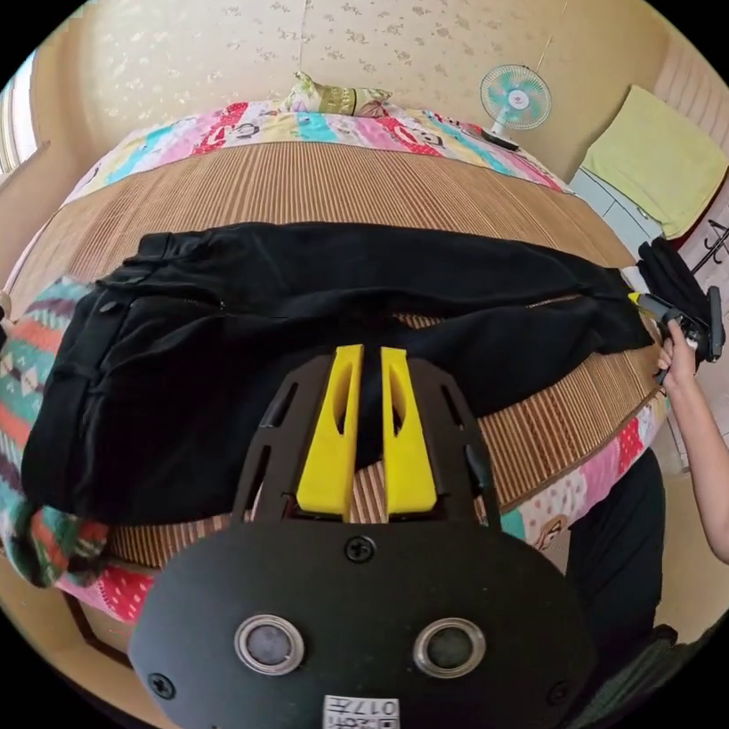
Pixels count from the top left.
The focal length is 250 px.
Estimate how far the point at [387, 129] lies from the point at [392, 159] in the physical scene.
(A) 59.7 inches
(B) 17.7 inches
(C) 26.5 inches
(D) 39.8 inches
Answer: (B) 17.7 inches
Estimate how far the point at [260, 165] lies from the point at [409, 196] in the physical scene.
(A) 16.4 inches
(B) 31.9 inches
Answer: (A) 16.4 inches
Estimate how far the point at [276, 206] lies from the point at [497, 181] in the physical scene.
(A) 32.5 inches
(B) 60.0 inches
(C) 110.8 inches
Answer: (A) 32.5 inches
For this image, is the camera closer to the point at [392, 159] or not, when compared with the point at [276, 206]?
(A) Yes
(B) No
Answer: (B) No
